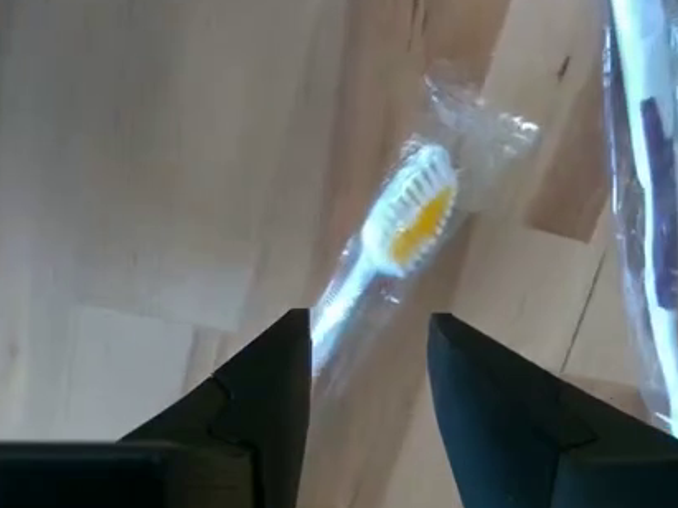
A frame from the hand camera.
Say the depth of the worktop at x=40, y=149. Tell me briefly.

Somewhere near 4.8 inches.

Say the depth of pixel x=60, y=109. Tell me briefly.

Somewhere near 4.8 inches.

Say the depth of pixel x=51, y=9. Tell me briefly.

Somewhere near 4.5 inches.

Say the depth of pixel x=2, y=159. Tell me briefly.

Somewhere near 4.8 inches.

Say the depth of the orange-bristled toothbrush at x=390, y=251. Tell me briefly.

Somewhere near 5.1 inches.

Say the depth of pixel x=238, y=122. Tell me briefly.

Somewhere near 5.0 inches.

